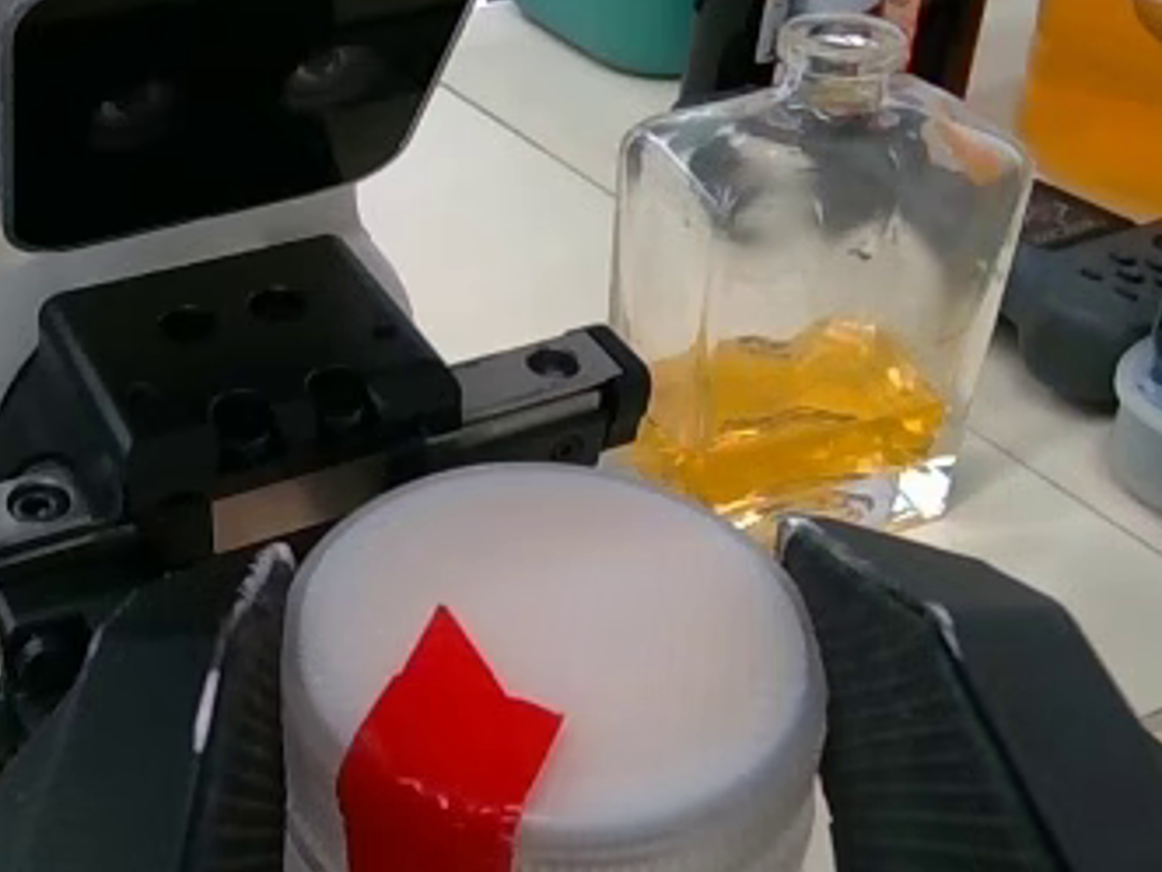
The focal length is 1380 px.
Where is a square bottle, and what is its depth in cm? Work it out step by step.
Location: (820, 292)
Edge pixels: (617, 218), (992, 321)
Size in pixels = √((992 - 617)² + (321 - 218)²) = 389 px
Real size ≈ 10.0 cm
Depth = focal length × real size / size in pixels = 1380 × 10.0 / 389 = 35.5 cm
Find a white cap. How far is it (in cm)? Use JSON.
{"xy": [558, 677], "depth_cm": 8.7}
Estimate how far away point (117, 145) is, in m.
0.120
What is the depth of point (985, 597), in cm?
7.7
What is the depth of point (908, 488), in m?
0.386
